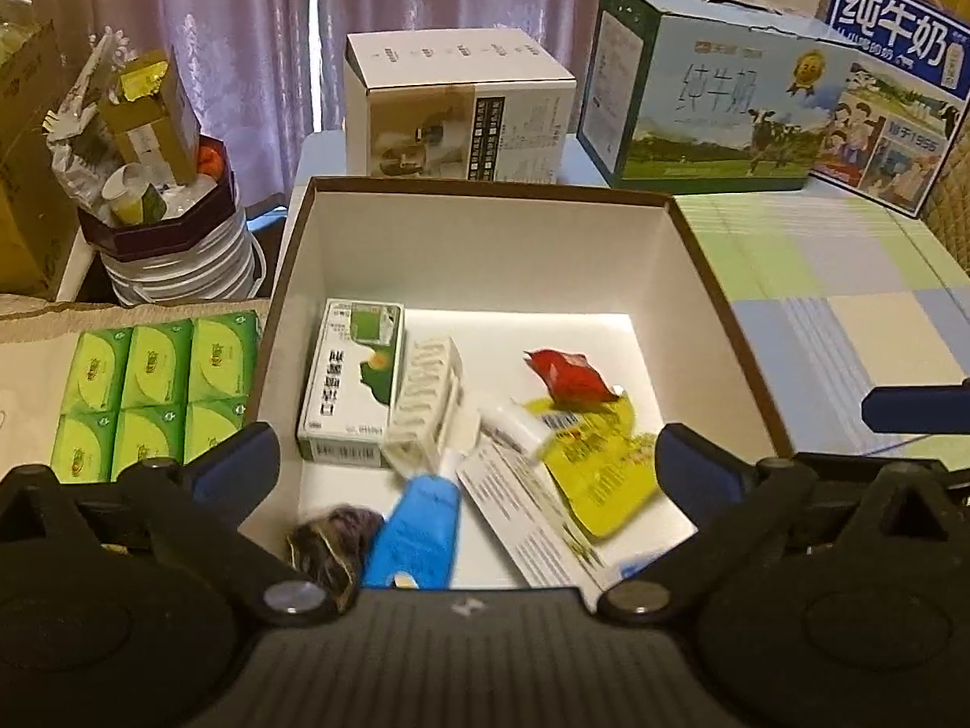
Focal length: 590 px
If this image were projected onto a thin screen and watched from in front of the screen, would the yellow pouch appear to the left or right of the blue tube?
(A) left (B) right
(B)
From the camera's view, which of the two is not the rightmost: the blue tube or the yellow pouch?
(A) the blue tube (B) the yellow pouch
(A)
